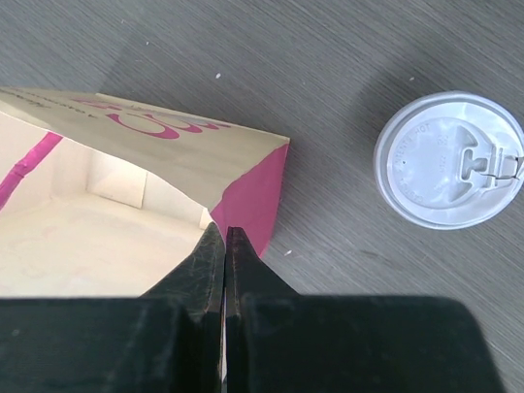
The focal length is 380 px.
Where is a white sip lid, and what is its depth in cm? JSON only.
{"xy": [451, 158], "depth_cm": 24.0}
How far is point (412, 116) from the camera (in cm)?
23.8
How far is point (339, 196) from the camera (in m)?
0.358
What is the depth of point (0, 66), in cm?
42.4
